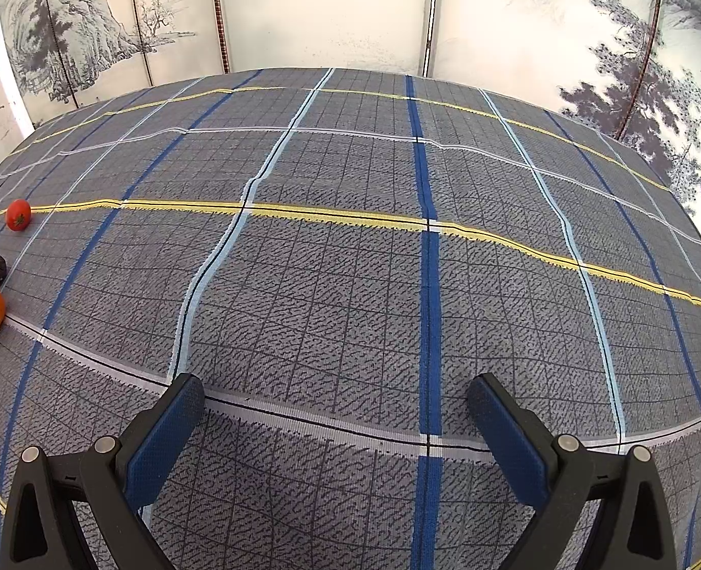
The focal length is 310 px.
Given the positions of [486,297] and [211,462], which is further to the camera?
[486,297]

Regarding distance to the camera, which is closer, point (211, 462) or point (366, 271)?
point (211, 462)

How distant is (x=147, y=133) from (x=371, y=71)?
29.8 centimetres

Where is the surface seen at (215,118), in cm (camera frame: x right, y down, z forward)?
(-13.1, -16.5, 25.6)

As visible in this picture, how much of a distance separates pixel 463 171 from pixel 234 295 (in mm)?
173

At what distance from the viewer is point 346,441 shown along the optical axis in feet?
0.329

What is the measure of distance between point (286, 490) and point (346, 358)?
2.19 inches

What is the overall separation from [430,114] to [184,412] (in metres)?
0.307

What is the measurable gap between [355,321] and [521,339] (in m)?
0.077

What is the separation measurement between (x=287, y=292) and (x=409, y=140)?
16.5 centimetres

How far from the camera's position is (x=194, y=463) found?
0.090 meters

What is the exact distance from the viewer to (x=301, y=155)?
206 millimetres

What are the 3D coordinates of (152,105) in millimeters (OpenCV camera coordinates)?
(-267, -248, 310)

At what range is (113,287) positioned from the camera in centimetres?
13.5

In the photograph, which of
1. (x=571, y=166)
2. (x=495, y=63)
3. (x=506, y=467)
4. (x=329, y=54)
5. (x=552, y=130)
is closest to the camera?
(x=506, y=467)

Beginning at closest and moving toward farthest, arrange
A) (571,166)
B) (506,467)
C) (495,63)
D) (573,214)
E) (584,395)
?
(506,467), (584,395), (573,214), (571,166), (495,63)

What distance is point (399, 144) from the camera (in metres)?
0.221

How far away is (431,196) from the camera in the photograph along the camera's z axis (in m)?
0.183

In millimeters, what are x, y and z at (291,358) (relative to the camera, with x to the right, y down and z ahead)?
(-23, 29, 119)

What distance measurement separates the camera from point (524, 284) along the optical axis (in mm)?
145

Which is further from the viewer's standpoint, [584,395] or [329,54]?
[329,54]

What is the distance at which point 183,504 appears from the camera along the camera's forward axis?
80mm

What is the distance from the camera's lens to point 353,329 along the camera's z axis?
128mm
